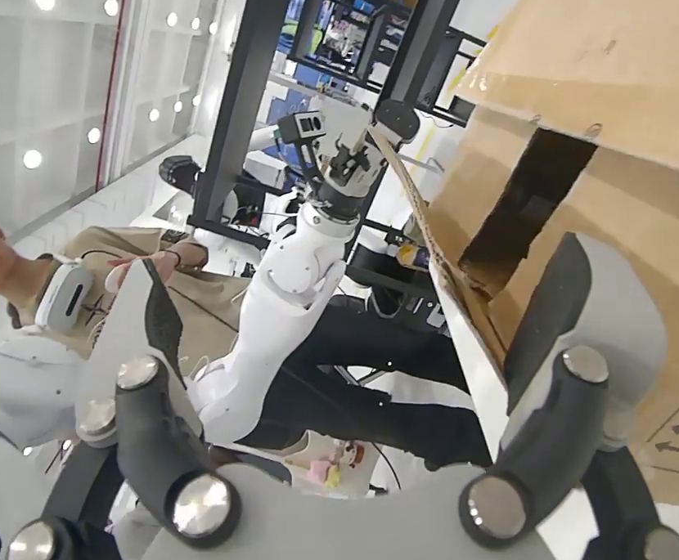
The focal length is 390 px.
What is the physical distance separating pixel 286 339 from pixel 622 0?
546 millimetres

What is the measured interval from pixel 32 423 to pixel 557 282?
60.3cm

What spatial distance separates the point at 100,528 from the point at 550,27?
34.0 centimetres

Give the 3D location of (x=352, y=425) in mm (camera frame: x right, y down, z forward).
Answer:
(32, 357, 1027)

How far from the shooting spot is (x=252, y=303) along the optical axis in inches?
23.48

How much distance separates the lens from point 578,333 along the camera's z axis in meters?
0.077

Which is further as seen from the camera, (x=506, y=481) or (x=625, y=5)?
(x=625, y=5)

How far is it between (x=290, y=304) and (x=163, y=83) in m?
5.824

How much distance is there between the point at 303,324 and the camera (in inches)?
23.41

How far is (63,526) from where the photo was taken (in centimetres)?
7.5

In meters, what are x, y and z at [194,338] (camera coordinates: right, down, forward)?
(-0.337, 0.140, 0.982)

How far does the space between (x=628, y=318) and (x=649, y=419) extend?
3.78 inches

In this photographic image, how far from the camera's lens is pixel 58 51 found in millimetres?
4135

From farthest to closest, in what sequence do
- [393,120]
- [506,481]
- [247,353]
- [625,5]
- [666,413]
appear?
[247,353], [393,120], [625,5], [666,413], [506,481]

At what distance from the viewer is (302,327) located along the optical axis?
60.0 centimetres

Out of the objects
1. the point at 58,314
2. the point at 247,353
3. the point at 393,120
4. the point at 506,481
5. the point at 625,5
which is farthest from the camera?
the point at 58,314

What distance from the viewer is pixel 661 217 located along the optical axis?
0.500 ft

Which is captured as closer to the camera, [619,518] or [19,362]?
[619,518]

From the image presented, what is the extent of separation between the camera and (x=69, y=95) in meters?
4.571

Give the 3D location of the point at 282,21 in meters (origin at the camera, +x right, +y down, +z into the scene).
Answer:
(-0.150, -0.629, 0.914)

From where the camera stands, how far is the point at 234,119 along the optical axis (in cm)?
80.5

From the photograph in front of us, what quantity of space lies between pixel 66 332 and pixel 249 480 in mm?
1025

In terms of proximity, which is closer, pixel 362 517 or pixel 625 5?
pixel 362 517
